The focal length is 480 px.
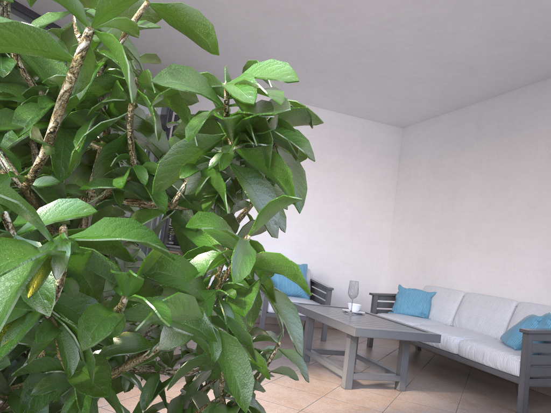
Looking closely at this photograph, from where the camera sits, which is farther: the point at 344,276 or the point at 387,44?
the point at 344,276

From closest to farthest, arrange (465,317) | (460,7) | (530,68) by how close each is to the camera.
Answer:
(460,7) → (530,68) → (465,317)

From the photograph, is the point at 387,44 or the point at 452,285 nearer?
the point at 387,44

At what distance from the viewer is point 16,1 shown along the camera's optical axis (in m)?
4.44

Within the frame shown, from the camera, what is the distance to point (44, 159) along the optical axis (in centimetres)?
28

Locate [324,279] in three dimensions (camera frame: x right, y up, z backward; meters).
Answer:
(0.65, -0.97, -6.32)

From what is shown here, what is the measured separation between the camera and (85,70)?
278mm

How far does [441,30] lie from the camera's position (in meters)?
3.95

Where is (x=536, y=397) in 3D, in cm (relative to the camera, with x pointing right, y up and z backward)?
(217, -159, -396)

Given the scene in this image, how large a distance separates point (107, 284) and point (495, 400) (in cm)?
407

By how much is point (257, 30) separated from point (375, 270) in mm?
3675

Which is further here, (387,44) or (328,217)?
(328,217)

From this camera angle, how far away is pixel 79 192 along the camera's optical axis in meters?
0.35

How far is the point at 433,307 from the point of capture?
5.16 metres

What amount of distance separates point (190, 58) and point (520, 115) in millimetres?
3528

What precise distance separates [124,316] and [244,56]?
5086mm

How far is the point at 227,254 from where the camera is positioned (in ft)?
0.97

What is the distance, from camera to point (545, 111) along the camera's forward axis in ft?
14.9

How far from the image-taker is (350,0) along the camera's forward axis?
368 cm

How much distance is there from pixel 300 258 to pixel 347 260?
0.69m

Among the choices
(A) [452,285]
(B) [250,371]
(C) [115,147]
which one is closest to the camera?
(B) [250,371]

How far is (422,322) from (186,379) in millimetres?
4683

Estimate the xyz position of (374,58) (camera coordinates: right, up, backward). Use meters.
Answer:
(0.97, 1.44, -4.65)
